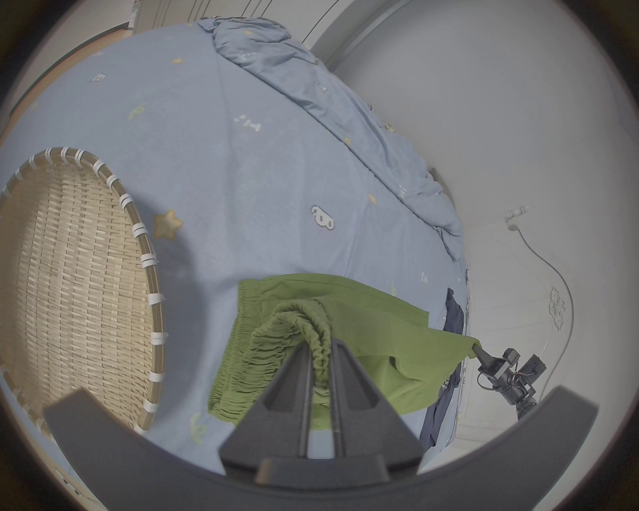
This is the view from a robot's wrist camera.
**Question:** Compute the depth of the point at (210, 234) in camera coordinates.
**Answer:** Maybe 18.5cm.

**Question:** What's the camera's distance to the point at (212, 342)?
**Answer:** Approximately 15.7cm.

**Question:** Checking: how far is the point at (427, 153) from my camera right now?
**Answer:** Roughly 117.6cm.

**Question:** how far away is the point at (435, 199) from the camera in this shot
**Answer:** Roughly 60.9cm from the viewpoint.

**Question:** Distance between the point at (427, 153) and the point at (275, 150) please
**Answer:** Just about 150.3cm.

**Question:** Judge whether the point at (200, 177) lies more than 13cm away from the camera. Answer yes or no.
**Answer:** yes

